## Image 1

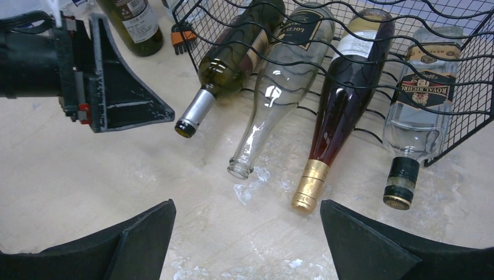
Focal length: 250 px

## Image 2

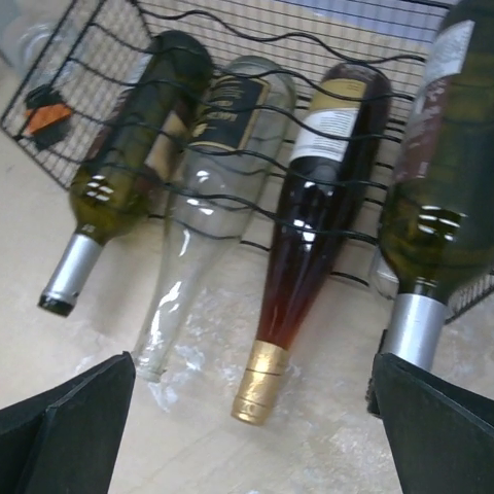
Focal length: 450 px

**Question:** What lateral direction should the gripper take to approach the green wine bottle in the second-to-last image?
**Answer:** Left.

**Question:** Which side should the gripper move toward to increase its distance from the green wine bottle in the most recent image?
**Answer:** Left.

